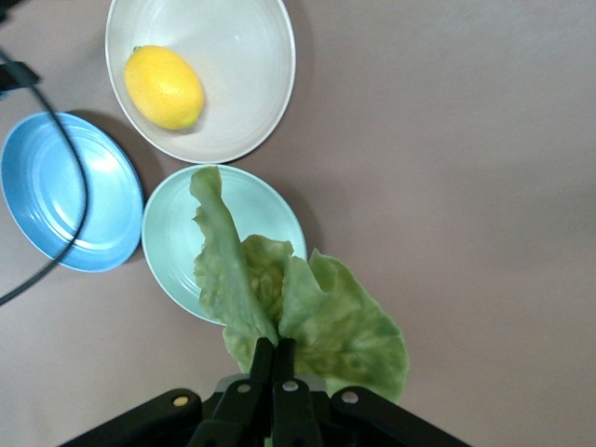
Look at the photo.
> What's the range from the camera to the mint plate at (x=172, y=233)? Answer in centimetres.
About 41.6cm
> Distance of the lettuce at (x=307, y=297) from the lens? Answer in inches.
About 5.8in
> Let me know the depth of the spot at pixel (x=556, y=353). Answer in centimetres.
About 37.5cm
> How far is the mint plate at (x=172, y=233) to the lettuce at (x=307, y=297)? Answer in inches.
About 12.2in
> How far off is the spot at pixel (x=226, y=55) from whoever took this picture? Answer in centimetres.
About 34.8cm
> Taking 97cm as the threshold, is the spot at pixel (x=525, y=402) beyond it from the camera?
No
